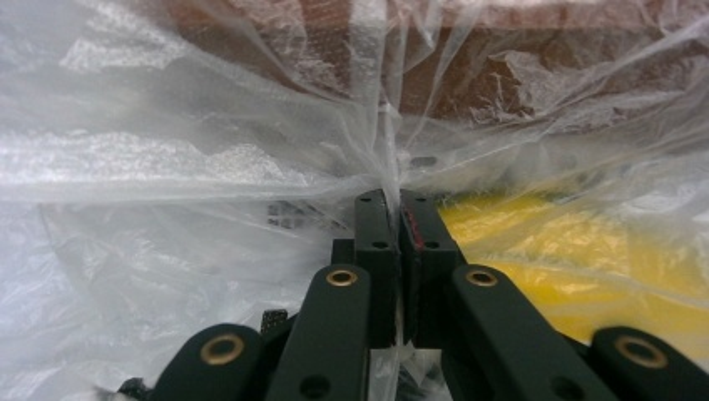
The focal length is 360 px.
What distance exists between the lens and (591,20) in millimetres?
115

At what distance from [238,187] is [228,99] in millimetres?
29

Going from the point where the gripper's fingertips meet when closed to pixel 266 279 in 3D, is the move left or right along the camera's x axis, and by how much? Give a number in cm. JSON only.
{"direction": "left", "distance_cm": 3.8}

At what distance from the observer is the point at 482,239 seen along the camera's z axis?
0.124 m

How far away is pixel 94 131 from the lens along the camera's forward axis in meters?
0.117

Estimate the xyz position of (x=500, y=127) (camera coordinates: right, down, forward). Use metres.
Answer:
(0.052, -0.026, 0.128)

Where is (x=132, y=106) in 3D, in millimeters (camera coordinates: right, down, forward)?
(-73, -31, 118)

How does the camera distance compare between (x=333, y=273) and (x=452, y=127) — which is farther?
(x=452, y=127)

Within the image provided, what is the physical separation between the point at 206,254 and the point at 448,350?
0.275 feet

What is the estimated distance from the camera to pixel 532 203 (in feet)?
0.440

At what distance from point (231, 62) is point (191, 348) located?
89 millimetres

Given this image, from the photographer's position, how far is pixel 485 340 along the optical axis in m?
0.057

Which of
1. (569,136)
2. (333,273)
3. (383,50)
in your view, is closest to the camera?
(333,273)

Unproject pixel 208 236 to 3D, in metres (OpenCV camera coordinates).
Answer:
(-0.049, 0.012, 0.122)

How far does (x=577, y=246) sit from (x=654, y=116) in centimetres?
5.7

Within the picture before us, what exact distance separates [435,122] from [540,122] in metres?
0.038

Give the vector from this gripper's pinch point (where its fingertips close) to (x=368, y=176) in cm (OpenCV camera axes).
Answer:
(-0.5, -1.6, 0.7)

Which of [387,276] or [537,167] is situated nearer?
[387,276]

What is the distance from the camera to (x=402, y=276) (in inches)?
3.36

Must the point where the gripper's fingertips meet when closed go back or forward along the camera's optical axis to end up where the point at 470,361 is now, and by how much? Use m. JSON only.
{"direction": "back", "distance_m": 0.047}

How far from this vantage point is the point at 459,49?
11.4 cm

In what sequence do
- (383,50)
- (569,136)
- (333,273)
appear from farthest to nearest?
(569,136) → (383,50) → (333,273)

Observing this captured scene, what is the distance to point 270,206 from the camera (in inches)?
4.73

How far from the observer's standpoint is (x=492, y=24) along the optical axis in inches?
4.34

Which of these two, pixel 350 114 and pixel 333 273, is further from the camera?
pixel 350 114

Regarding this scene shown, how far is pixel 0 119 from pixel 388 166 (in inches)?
4.77

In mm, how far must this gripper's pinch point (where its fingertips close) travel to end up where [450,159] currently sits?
35
